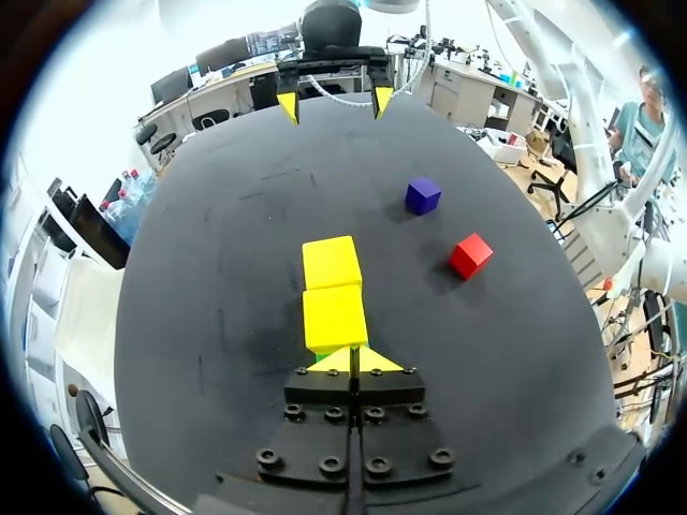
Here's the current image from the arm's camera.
The distance between the lens and the red cube at x=470, y=254 is 19.8 centimetres.
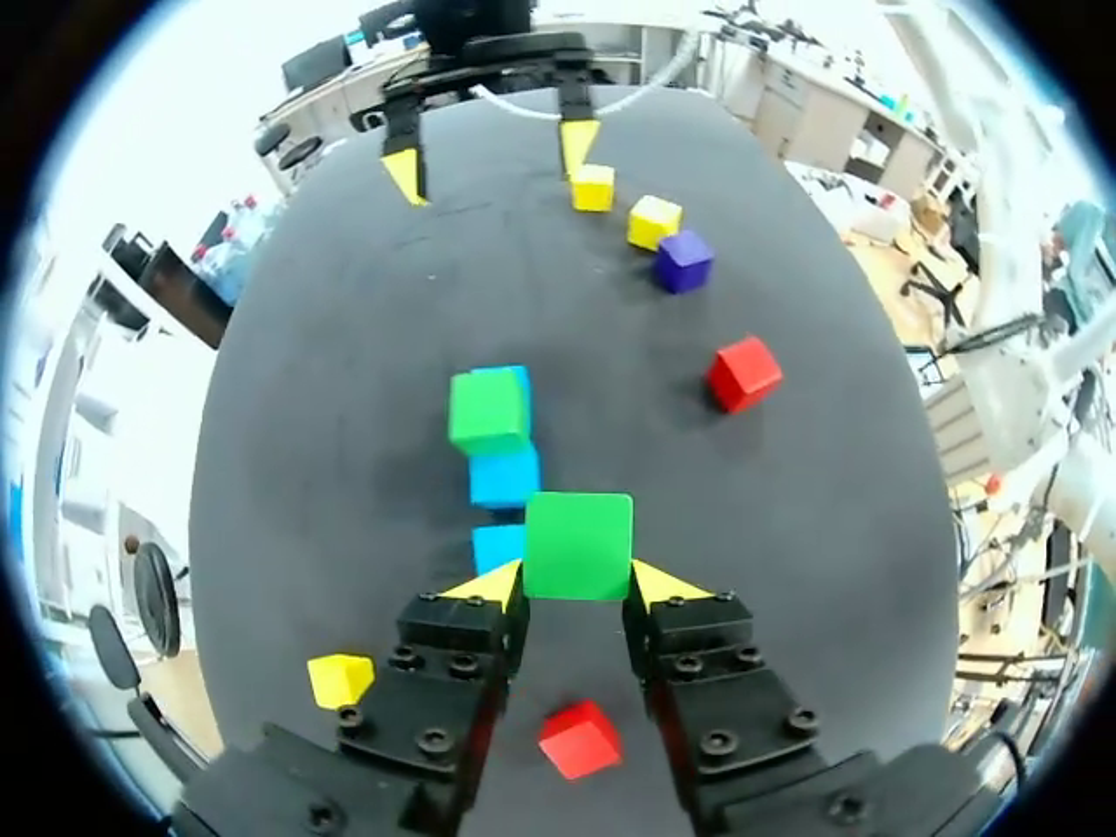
The distance between the lens and the green cube at x=579, y=532 is 9.8 centimetres.
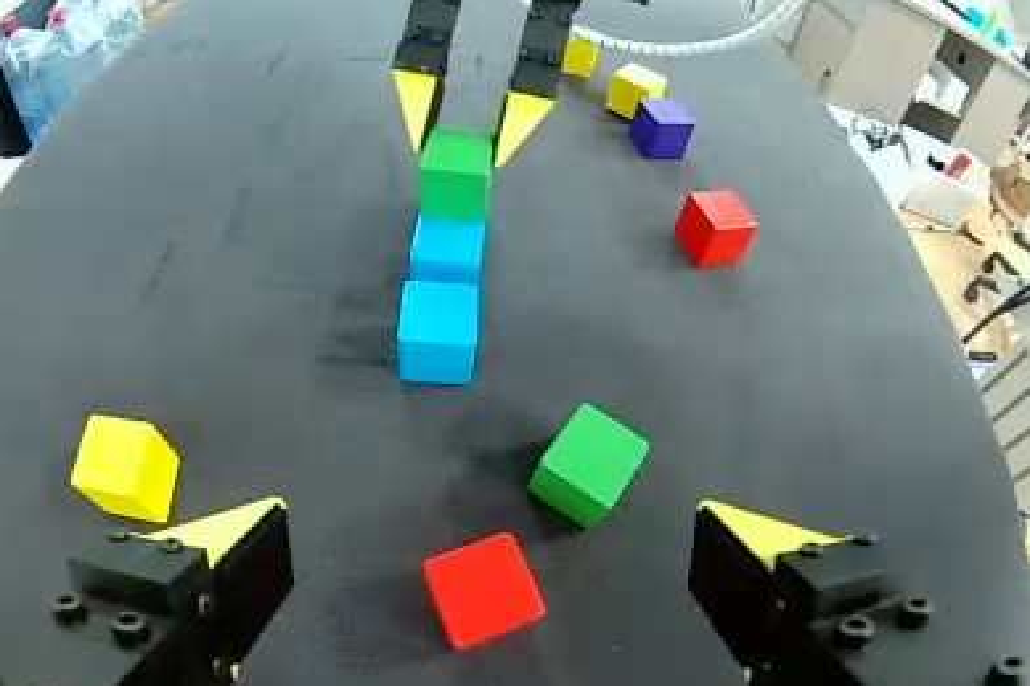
The distance between the lens and the blue cube at x=438, y=313 is 21.7 centimetres.
